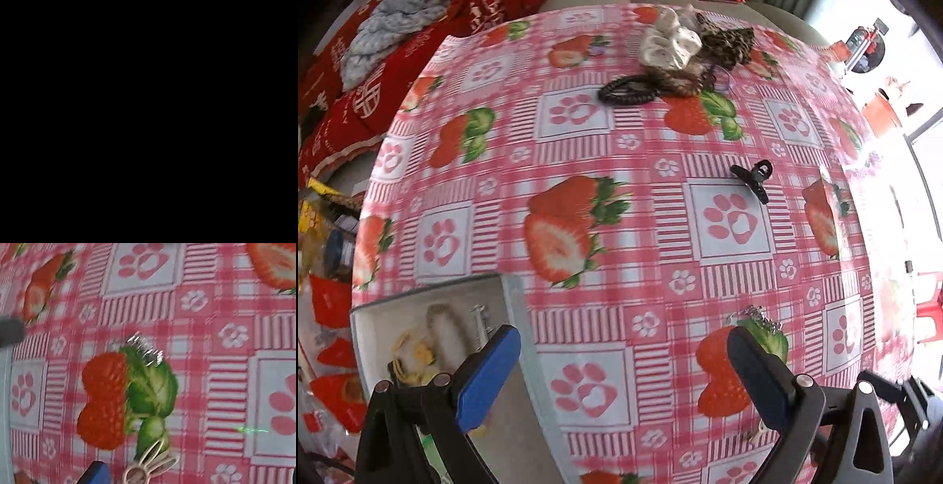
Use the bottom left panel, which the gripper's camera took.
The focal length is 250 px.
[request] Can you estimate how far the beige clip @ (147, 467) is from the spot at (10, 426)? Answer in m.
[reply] 0.175 m
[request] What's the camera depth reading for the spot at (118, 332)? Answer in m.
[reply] 0.202 m
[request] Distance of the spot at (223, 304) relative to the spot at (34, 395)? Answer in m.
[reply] 0.194 m
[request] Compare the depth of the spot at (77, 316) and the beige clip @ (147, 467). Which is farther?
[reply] the spot at (77, 316)
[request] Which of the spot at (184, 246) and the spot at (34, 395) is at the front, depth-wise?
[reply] the spot at (184, 246)
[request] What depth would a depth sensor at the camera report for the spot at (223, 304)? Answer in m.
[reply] 0.170 m
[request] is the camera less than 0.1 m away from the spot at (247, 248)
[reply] nope
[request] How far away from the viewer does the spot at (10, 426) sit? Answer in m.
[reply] 0.243 m
